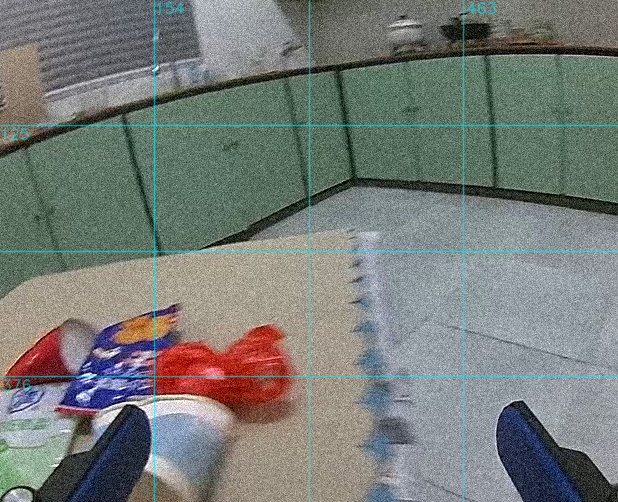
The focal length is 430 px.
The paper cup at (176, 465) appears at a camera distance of 7 inches.
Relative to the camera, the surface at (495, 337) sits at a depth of 43 inches.
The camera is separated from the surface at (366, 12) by 110 inches.
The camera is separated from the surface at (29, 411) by 10 inches.
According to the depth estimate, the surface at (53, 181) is 58 inches from the camera.
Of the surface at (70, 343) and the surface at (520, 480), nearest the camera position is the surface at (520, 480).
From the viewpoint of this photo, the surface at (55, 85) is 72 inches away.
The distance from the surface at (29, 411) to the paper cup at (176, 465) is 7 inches.
